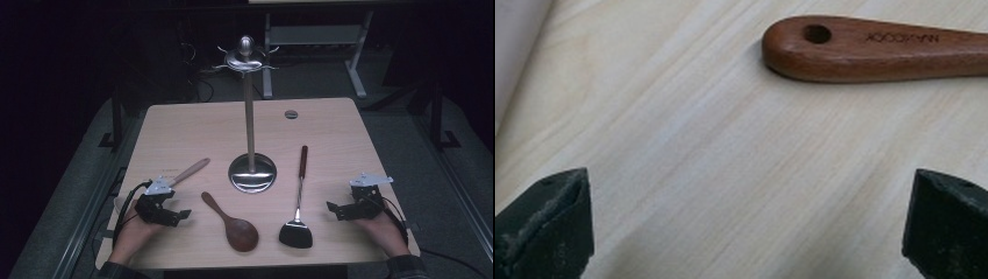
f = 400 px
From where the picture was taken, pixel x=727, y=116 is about 13.7 cm away.
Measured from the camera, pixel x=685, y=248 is 11.5 cm away.
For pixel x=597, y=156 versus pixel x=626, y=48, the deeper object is pixel x=626, y=48.
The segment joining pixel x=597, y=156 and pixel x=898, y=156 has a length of 9.9 cm.
